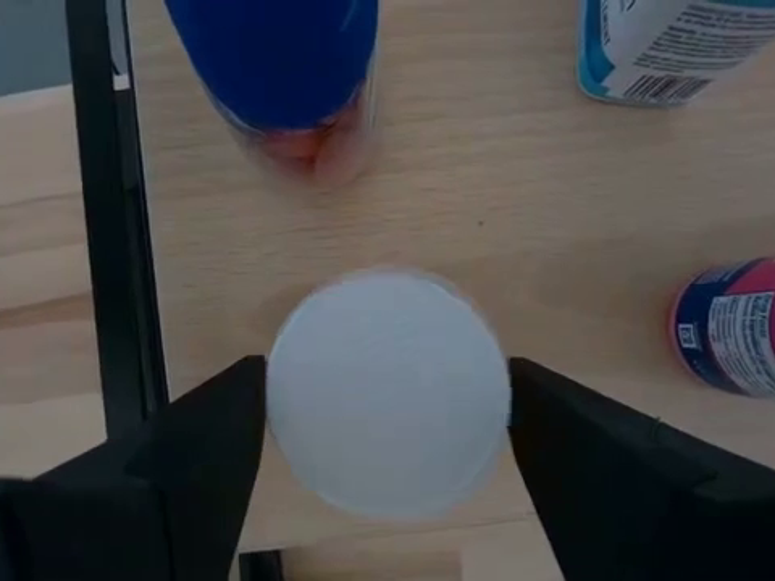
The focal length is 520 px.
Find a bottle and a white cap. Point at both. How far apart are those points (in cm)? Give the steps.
Bottle: at (280, 50), depth: about 8.5 cm
White cap: at (386, 368), depth: about 8.9 cm
Offset across the image: about 5.6 cm
Depth offset = 8.9 - 8.5 = 0.4 cm
Total distance = sqrt(offset across the image^2 + depth offset^2) = sqrt(5.6^2 + 0.4^2) = 5.6 cm
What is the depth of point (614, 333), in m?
0.157
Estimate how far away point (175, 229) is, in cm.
16.8
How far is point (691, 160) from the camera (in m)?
0.157
